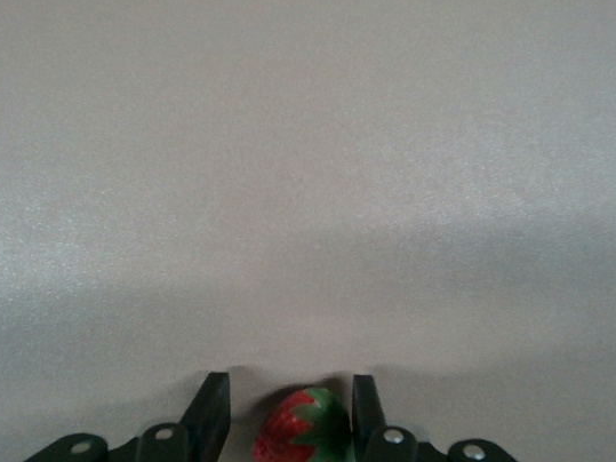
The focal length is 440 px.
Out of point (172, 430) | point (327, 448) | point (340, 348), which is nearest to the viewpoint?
point (172, 430)

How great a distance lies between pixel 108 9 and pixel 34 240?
0.088 m

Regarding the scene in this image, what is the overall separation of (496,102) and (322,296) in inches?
3.94

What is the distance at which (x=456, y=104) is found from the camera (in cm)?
16.9

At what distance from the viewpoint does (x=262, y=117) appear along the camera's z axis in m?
0.165

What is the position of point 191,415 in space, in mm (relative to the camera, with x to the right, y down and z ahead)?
(-34, 54, 127)

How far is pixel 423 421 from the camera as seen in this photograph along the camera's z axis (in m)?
0.161

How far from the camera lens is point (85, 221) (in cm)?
16.0

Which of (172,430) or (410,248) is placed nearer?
(172,430)

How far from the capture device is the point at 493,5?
0.567 ft

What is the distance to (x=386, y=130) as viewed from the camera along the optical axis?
167 millimetres

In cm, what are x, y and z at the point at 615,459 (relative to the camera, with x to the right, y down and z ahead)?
(11.9, 8.8, 16.4)

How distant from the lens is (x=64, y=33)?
0.163 m

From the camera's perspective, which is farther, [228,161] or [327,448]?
[228,161]

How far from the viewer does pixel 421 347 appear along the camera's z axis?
163 mm

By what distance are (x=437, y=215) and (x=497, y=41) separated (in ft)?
0.237

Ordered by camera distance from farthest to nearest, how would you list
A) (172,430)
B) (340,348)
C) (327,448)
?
(340,348)
(327,448)
(172,430)

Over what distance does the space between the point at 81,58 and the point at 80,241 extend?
6.6cm

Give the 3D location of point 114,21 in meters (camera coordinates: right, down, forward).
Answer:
(-0.070, -0.076, 0.165)

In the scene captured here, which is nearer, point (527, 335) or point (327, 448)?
point (327, 448)

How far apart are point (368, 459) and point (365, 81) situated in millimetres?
128

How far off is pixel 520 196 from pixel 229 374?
0.422 ft

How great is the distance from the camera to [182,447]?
109 millimetres
